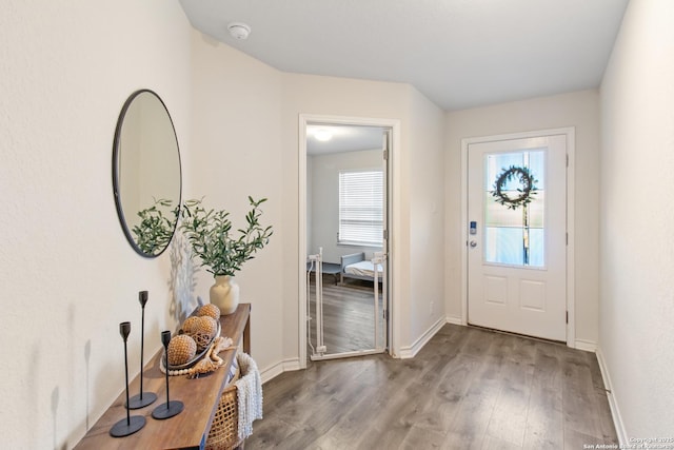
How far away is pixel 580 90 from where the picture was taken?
10.2 ft

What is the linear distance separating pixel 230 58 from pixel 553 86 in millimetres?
2761

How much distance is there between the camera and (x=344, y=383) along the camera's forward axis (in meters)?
2.58

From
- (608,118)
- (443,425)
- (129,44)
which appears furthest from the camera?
(608,118)

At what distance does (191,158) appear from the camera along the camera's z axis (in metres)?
2.11

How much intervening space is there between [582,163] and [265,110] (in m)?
2.87

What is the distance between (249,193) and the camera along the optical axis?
2.44m

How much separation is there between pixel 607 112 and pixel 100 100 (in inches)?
127

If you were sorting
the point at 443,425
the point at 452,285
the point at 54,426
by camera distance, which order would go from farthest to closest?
1. the point at 452,285
2. the point at 443,425
3. the point at 54,426

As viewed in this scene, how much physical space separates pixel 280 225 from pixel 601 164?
107 inches

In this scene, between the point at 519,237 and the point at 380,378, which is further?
the point at 519,237

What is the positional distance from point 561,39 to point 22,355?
3.00 meters

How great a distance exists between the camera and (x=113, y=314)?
117 cm

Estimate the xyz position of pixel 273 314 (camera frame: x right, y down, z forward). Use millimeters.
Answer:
(-492, 691, 2641)

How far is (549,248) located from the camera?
332cm

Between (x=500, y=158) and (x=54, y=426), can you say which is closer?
(x=54, y=426)

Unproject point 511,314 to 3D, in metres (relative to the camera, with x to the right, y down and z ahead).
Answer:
(1.81, 0.93, 3.55)

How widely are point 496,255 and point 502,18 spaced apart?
2349mm

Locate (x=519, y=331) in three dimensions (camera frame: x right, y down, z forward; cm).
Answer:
(187, 109, 350)

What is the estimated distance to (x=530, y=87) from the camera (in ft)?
10.2

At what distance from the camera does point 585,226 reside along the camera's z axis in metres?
3.15

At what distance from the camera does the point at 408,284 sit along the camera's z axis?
306 cm

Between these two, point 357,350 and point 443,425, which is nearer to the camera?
point 443,425
